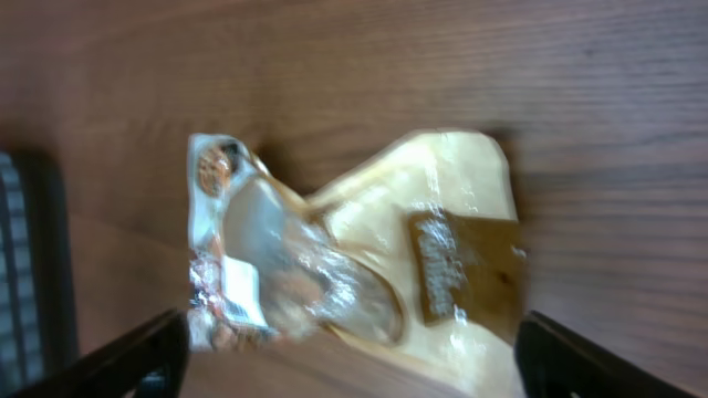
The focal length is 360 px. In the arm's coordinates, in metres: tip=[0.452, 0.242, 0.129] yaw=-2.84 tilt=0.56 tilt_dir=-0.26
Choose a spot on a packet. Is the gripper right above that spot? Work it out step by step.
Packet: at (404, 232)
Where the gripper would land: (448, 238)
Error right in the image ≈ -0.022 m
Error up in the image ≈ 0.002 m
Image right, in the arm's axes = (cos(yaw), sin(yaw)) = (cos(-2.84), sin(-2.84)) = (-0.955, -0.297)
Image up, in the arm's axes = (-sin(yaw), cos(yaw)) = (0.297, -0.955)
Move = error right × image right + error up × image up = -0.022 × (-0.955, -0.297) + 0.002 × (0.297, -0.955) = (0.022, 0.005) m
Goal = tip + move = (0.452, 0.242) + (0.022, 0.005) = (0.474, 0.247) m
Length of the move = √(0.022² + 0.005²) = 0.023 m
Lined up (within 0.02 m)? 0.023 ≥ 0.02, so no
